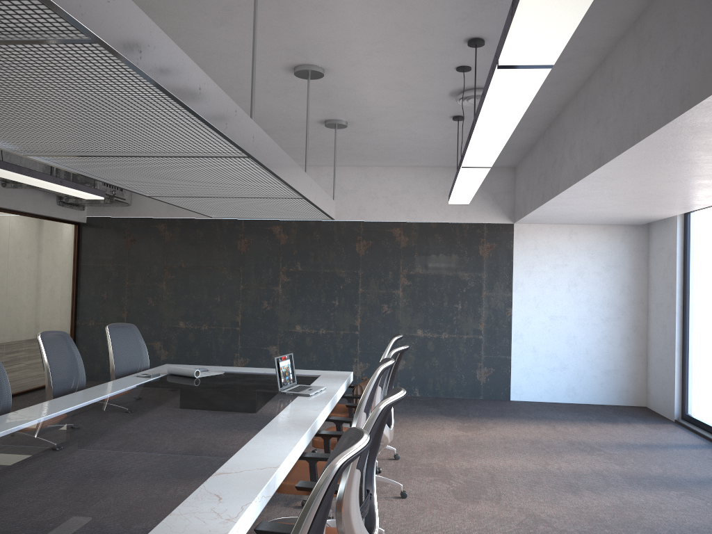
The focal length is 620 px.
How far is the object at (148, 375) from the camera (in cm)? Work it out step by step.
Opposite edges: (136, 376), (160, 375)
Actual size ~ 21.1 cm
Size in the image = sqrt((160 - 136)**2 + (376 - 375)**2) = 24 px
Distance = focal length * actual size / size in the image = 620 * 21.1 / 24 = 545.1 cm
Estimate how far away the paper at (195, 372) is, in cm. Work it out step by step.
Opposite edges: (167, 369), (223, 374)
Actual size ~ 51.8 cm
Size in the image = sqrt((223 - 167)**2 + (374 - 369)**2) = 56 px
Distance = focal length * actual size / size in the image = 620 * 51.8 / 56 = 573.5 cm
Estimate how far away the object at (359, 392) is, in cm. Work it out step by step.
Opposite edges: (369, 378), (356, 404)
Actual size ~ 26.8 cm
Size in the image = sqrt((369 - 356)**2 + (404 - 378)**2) = 29 px
Distance = focal length * actual size / size in the image = 620 * 26.8 / 29 = 573.0 cm
